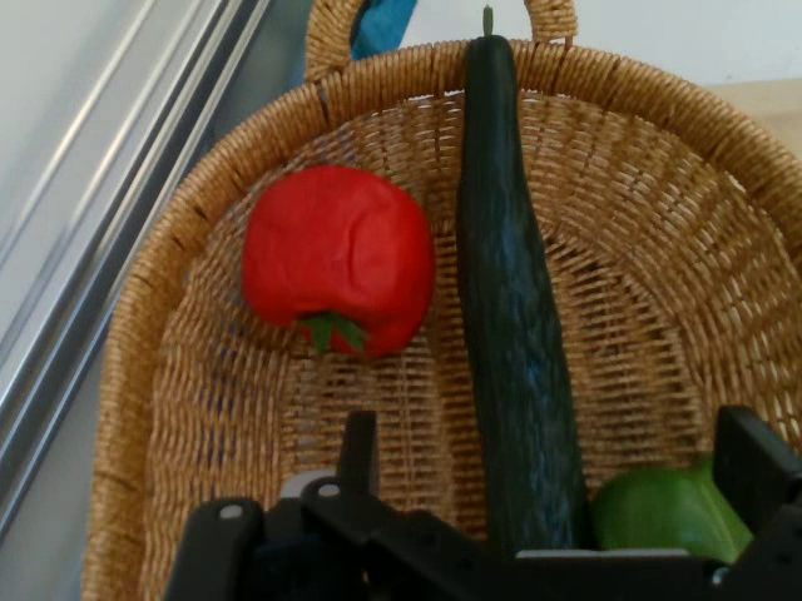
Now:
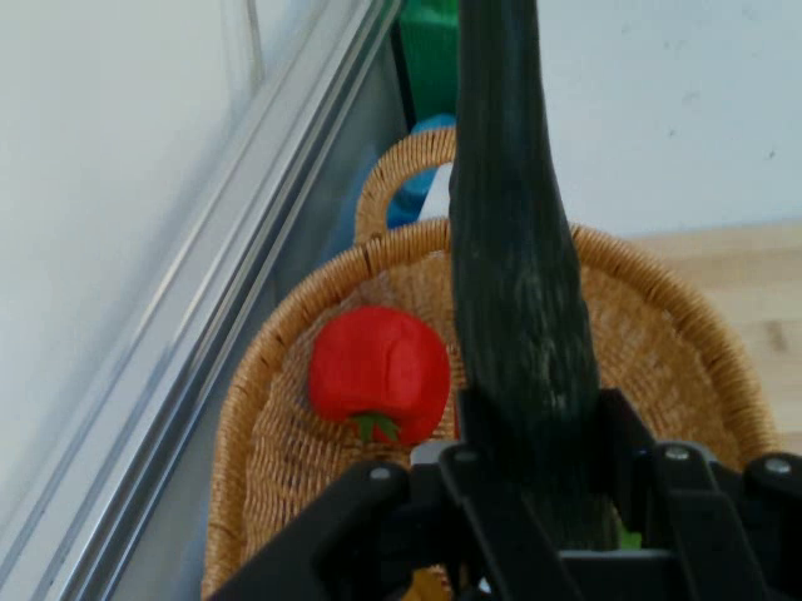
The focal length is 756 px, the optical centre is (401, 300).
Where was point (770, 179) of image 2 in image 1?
out of view
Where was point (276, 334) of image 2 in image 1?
[194, 205]
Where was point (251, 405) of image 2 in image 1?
[158, 302]
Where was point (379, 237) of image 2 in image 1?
[339, 70]
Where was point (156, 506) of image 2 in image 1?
[59, 427]
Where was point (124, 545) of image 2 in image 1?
[17, 476]
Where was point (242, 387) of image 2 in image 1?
[144, 277]
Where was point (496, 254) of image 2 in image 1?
moved
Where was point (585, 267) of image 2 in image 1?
[623, 117]
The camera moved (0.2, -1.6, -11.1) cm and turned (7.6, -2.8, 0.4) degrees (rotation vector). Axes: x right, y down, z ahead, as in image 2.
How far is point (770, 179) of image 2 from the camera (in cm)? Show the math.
Same point in image 1: out of view, so can't triangulate
Depth ≈ 52.6 cm
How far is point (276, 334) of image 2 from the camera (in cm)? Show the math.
Same point in image 1: (194, 205)
Lens distortion: small
With the camera's turn undone = (194, 205) rotated by (-7.6, 2.8, -0.4) degrees = (234, 308)
Disparity in x = 234 - 276 = -42 px
Pixels from centre = 234 - 401 = -167 px
Depth = (focal length * move right - pixels from centre * move ahead) / disparity = (756 * 0.2 - (-167) * (-11.1)) / (-42) = (151.2 - 1853.7) / (-42) = -1702.5 / (-42) = 40.5 cm
